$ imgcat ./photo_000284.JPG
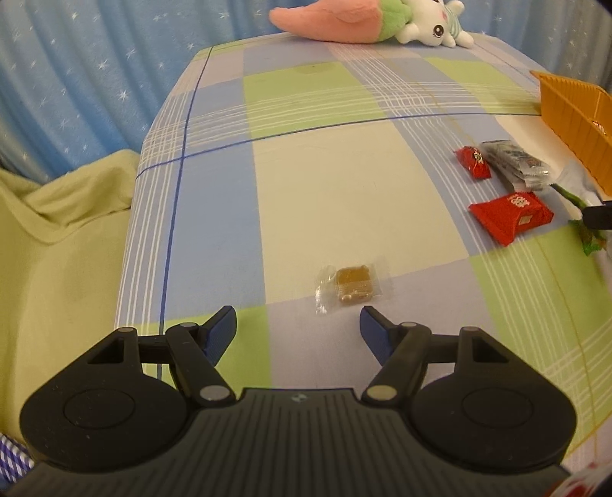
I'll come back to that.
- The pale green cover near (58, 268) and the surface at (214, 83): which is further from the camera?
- The pale green cover near (58, 268)
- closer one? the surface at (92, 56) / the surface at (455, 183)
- The surface at (455, 183)
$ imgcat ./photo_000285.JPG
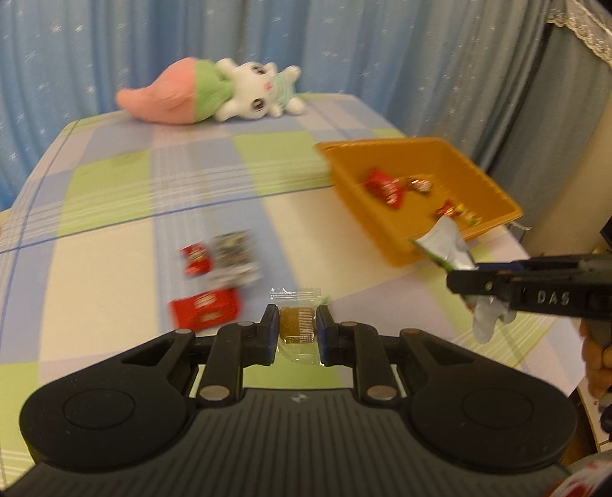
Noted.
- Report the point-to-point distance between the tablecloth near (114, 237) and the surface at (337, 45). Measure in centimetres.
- 74.4 centimeters
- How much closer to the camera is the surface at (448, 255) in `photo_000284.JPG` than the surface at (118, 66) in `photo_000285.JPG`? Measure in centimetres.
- 33.2 centimeters
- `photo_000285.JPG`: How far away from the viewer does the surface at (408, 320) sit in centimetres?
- 28.1 centimeters
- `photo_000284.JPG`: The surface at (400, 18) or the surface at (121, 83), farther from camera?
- The surface at (121, 83)
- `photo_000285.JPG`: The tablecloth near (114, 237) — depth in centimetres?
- 30.2 centimeters
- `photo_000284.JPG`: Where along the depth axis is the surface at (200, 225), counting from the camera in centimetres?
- 22.5 centimeters
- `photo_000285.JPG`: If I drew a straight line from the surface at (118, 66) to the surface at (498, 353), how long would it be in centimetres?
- 94.0 centimeters
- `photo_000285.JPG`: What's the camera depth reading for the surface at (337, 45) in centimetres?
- 66.8 centimeters
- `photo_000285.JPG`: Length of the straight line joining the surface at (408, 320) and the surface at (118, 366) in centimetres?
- 27.9 centimeters
